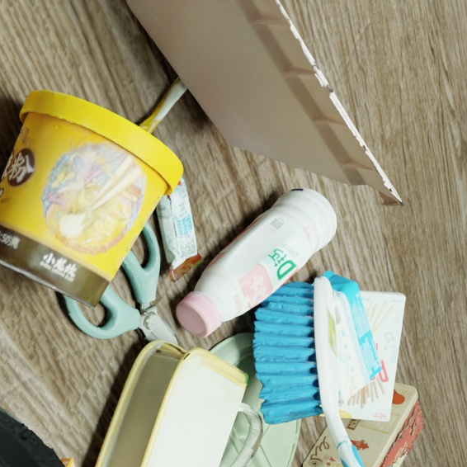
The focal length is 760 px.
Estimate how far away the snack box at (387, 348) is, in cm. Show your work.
Edges: (372, 291), (356, 419)
Physical span: about 15.6 cm
Span in pixels = sqrt((372 - 356)^2 + (419 - 291)^2) = 129 px
Distance = focal length * physical span / span in pixels = 760 * 15.6 / 129 = 91.9 cm
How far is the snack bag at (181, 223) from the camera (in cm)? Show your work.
Edges: (183, 177), (173, 280)
Physical span: about 9.0 cm
Span in pixels = sqrt((183 - 173)^2 + (280 - 177)^2) = 103 px
Distance = focal length * physical span / span in pixels = 760 * 9.0 / 103 = 66.4 cm
